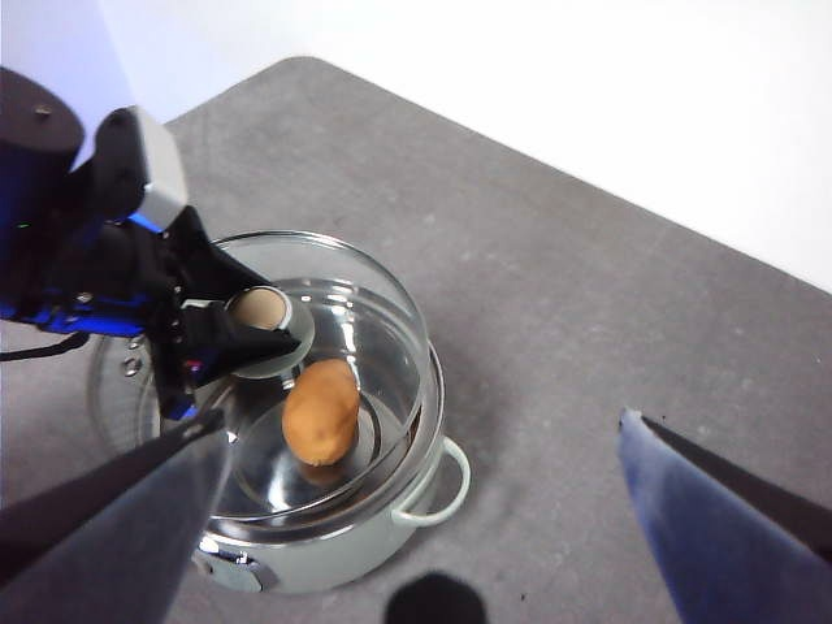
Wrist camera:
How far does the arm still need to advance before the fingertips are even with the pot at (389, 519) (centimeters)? 22.5 centimeters forward.
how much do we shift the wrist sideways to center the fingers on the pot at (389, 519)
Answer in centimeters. Roughly 2.6 centimeters to the left for the pot at (389, 519).
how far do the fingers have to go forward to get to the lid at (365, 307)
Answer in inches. About 14.4 inches, forward only.
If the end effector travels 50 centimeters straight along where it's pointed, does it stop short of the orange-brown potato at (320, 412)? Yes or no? no
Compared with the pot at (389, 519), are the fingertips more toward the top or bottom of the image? The fingertips are nearer the top of the image than the pot at (389, 519).
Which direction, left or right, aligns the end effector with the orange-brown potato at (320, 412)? That's left.
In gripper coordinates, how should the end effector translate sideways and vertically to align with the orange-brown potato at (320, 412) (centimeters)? In gripper coordinates, pointing the fingers straight at the orange-brown potato at (320, 412) calls for a shift of 8.6 centimeters to the left and 18.1 centimeters down.
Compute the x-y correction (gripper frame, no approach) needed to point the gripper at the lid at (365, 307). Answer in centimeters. To line the gripper up with the lid at (365, 307) in its own frame, it should move 5.2 centimeters to the left and 11.1 centimeters down.
